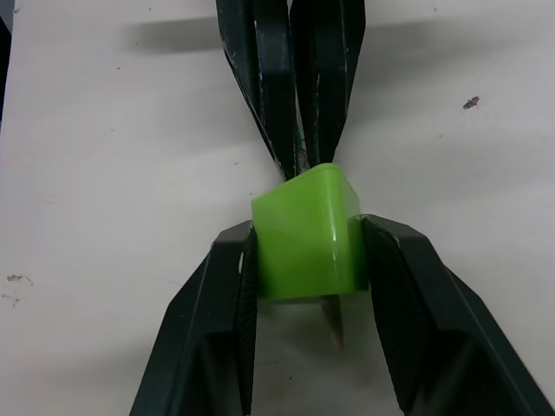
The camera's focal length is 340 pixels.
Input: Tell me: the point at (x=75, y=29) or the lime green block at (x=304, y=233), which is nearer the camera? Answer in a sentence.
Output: Of the lime green block at (x=304, y=233) and the point at (x=75, y=29), the one nearer the lens is the lime green block at (x=304, y=233).
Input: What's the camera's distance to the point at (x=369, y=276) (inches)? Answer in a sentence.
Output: The distance between the lens and the point at (x=369, y=276) is 3.4 in.
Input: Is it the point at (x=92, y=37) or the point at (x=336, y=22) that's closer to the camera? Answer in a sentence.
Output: In the depth comparison of the point at (x=92, y=37) and the point at (x=336, y=22), the closer one is the point at (x=336, y=22).
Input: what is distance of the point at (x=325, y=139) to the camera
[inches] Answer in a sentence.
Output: Seen from the camera, the point at (x=325, y=139) lies at a depth of 3.3 in.
